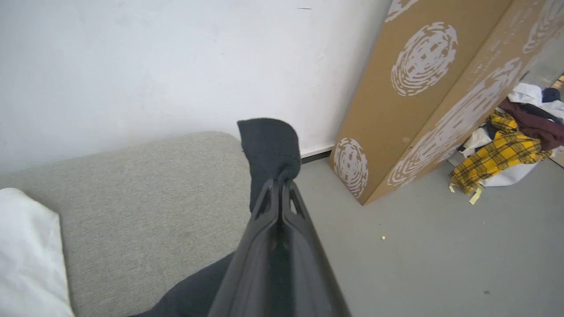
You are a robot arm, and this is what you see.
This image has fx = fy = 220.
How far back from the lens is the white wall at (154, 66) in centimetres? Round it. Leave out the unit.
45
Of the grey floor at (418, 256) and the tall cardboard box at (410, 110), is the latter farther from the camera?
nope
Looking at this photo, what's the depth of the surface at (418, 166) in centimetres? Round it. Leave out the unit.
80
